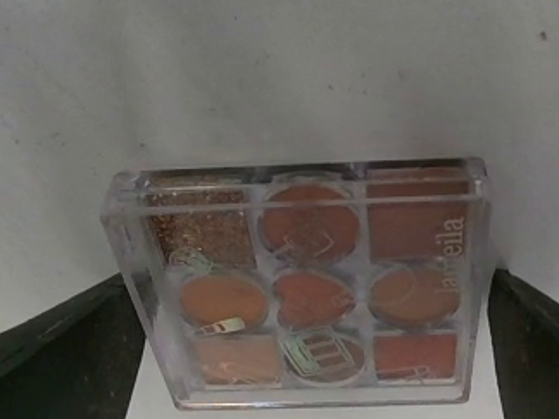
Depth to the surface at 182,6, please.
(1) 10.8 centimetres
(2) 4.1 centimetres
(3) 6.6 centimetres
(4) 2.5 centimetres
1
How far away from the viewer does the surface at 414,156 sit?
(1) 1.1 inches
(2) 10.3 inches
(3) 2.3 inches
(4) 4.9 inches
4
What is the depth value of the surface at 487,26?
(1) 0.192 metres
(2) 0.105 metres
2
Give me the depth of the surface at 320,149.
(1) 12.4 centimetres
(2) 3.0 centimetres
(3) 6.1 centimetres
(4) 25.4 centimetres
1
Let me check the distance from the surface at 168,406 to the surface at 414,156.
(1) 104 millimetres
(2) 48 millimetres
1
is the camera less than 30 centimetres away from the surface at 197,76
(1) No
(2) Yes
2
